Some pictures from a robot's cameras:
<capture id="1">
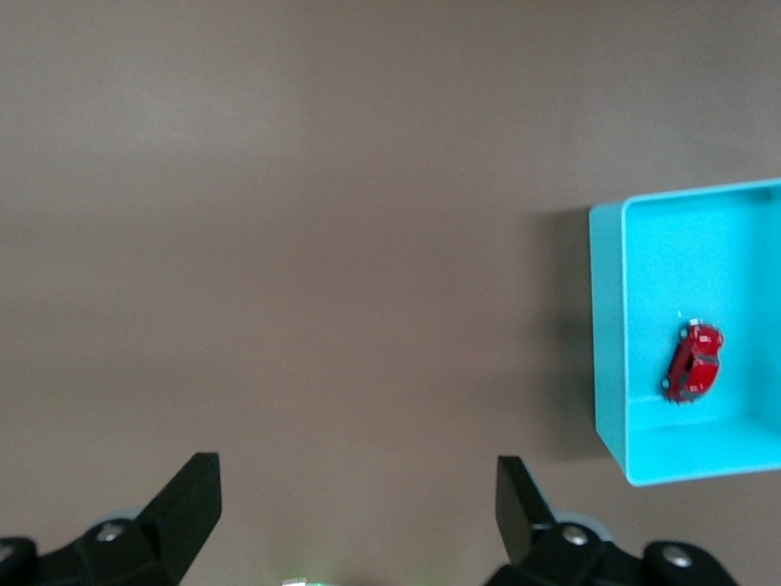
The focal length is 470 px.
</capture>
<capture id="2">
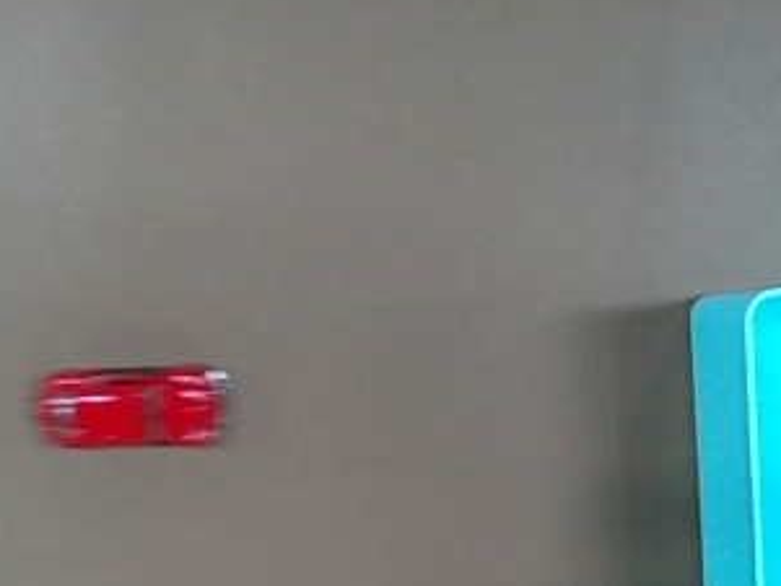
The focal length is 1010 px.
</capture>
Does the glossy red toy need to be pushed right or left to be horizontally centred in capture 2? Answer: right
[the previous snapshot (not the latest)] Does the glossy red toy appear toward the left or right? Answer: right
